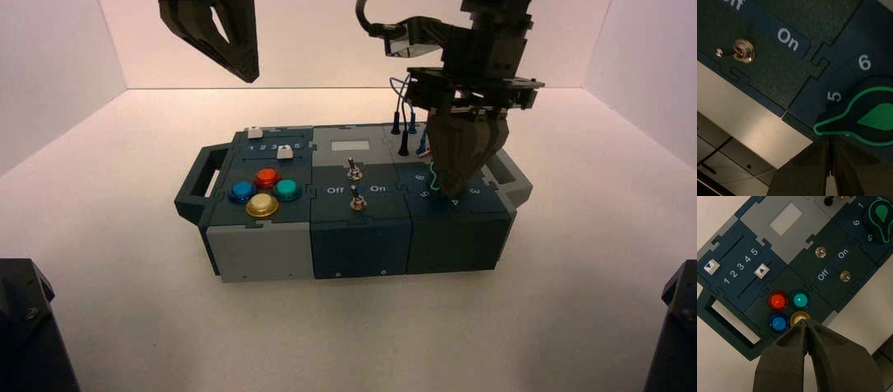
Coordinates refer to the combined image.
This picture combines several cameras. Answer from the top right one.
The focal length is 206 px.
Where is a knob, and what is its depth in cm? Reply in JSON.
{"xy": [874, 117], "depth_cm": 12.8}
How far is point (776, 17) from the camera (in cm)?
13.5
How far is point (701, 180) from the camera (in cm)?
35.7
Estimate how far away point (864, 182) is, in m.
0.075
